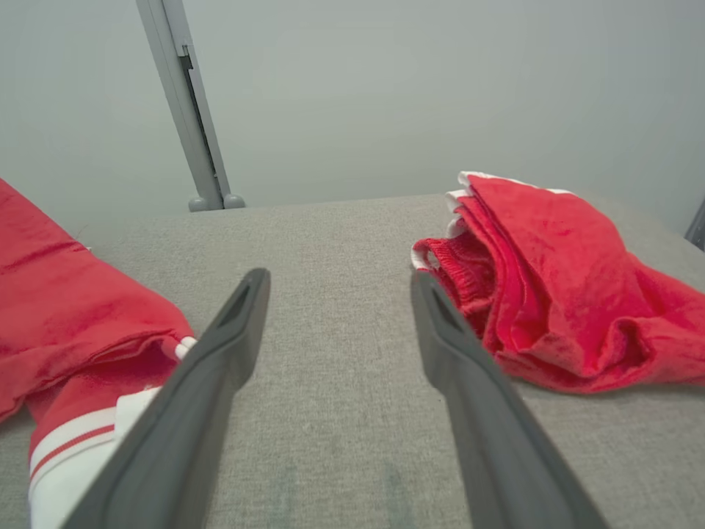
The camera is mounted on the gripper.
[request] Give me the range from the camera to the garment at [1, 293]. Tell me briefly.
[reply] About 0.22 m.
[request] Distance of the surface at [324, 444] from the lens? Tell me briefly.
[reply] Somewhere near 0.17 m.
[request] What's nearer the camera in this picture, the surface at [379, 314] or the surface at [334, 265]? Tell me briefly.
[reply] Should be the surface at [379, 314].
